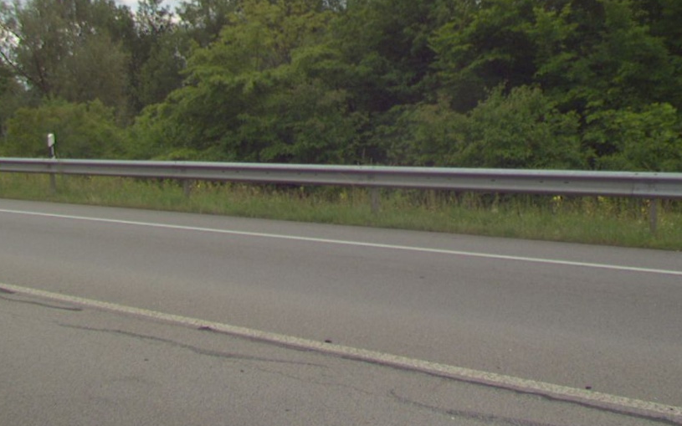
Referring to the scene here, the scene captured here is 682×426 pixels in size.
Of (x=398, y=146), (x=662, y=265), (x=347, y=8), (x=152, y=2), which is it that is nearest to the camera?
(x=662, y=265)

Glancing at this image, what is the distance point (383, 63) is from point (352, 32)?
1172 millimetres

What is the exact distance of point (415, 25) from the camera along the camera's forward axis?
19277 millimetres

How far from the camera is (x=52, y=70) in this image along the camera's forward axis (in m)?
47.9

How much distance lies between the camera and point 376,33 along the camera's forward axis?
19.9 meters

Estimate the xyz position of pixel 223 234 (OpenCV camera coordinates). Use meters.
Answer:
(-1.61, 0.27, 11.35)

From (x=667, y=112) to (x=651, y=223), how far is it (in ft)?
13.1

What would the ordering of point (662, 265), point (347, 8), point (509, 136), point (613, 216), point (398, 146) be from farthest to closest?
point (347, 8) > point (398, 146) > point (509, 136) > point (613, 216) > point (662, 265)

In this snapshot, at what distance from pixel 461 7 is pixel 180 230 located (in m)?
9.51

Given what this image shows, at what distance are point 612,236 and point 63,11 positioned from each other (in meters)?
46.2

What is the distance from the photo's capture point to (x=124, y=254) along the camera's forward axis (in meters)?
9.64

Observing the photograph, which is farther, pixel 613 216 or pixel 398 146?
pixel 398 146

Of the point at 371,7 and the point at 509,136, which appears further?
the point at 371,7

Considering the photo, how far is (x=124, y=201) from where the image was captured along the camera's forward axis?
1497 centimetres

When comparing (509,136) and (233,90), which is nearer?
(509,136)

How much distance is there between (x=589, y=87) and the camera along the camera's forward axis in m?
16.8

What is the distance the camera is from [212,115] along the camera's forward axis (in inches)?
864

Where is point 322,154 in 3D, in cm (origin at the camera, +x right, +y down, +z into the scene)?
(-40, -125, 1799)

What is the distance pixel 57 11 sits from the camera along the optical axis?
49.3 m

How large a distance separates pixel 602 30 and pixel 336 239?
10395mm

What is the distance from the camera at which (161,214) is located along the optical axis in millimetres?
13672

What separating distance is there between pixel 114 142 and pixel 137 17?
57.5 meters

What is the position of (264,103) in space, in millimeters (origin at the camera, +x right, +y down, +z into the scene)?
(-1764, -2441, 18937)
